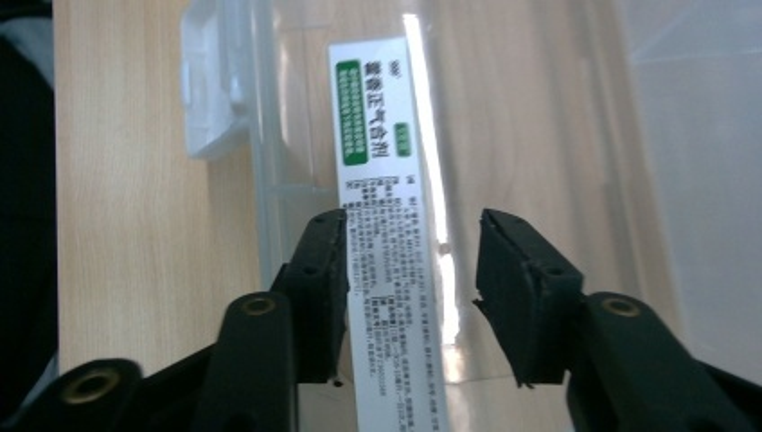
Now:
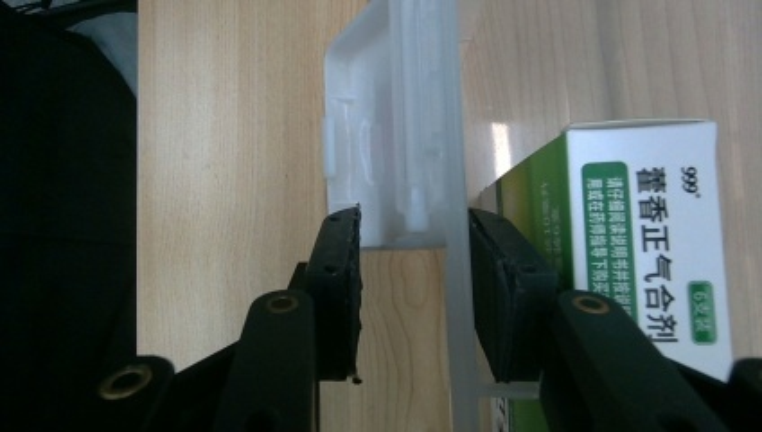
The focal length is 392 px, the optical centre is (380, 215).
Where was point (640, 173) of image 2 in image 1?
[366, 65]
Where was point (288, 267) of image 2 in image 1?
[190, 203]
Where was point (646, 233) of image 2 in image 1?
[370, 97]
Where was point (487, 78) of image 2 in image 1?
hidden
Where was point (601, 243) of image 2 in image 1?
[346, 106]
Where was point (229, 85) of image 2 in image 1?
[136, 63]
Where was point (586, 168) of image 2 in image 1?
[338, 64]
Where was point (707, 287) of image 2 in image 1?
[405, 125]
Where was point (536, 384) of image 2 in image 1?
on the gripper
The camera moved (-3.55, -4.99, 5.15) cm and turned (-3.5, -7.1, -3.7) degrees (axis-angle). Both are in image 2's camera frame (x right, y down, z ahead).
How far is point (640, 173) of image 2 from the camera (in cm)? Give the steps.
Match in image 1: (366, 65)
Lens distortion: small
With the camera's turn undone = (366, 65) rotated by (3.5, 7.1, 3.7) degrees = (426, 37)
Parallax in x = 426 - 640 = -214 px
Pixels from centre = 426 - 380 = 46 px
Depth = (focal length * move right - pixels from centre * move ahead) / parallax = (392 * (-3.55) - 46 * 5.15) / (-214) = (-1391.6 - 236.9) / (-214) = -1628.5 / (-214) = 7.6 cm
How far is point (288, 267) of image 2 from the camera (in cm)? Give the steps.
Match in image 1: (190, 203)
Lens distortion: small
With the camera's turn undone = (190, 203) rotated by (3.5, 7.1, 3.7) degrees = (248, 170)
Parallax in y = 170 - 267 = -97 px
Pixels from centre = 170 - 215 = -45 px
Depth = (focal length * move down - pixels from centre * move ahead) / parallax = (392 * (-4.99) - (-45) * 5.15) / (-97) = (-1956.08 - (-231.75)) / (-97) = -1724.33 / (-97) = 17.8 cm
